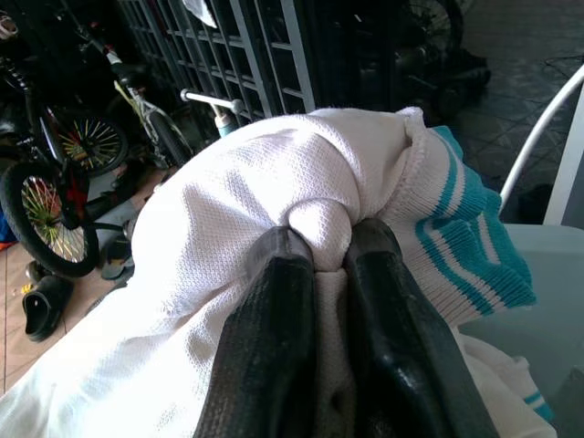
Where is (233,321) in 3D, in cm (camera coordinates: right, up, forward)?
(-1.1, -1.9, 6.5)

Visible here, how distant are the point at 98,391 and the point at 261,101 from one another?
43.97 inches

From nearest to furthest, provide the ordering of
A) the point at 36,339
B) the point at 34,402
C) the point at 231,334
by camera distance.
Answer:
1. the point at 231,334
2. the point at 34,402
3. the point at 36,339

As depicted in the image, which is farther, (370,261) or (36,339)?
(36,339)

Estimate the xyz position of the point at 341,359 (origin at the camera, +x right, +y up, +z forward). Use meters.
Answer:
(0.009, -0.028, 0.071)

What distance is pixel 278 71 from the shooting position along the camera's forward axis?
108.1 cm

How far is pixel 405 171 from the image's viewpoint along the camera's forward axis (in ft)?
0.34

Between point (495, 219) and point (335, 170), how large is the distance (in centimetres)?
5.8

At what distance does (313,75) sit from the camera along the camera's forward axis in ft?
3.19

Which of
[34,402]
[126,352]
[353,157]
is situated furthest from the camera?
[34,402]

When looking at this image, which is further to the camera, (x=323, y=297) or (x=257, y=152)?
(x=257, y=152)

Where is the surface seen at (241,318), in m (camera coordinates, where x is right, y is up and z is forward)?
(-0.009, -0.018, 0.064)

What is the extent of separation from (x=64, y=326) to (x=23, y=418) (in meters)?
1.21

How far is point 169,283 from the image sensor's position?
0.10 metres

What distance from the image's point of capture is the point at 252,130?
0.11m

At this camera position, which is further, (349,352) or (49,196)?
(49,196)

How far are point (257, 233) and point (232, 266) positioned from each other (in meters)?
0.01

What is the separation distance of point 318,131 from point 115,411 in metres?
0.12

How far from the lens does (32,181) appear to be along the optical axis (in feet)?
4.08

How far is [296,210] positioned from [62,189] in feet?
4.91

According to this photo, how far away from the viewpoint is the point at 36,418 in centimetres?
19.6

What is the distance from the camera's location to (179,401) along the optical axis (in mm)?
97

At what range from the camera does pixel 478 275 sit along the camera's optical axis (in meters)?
0.10
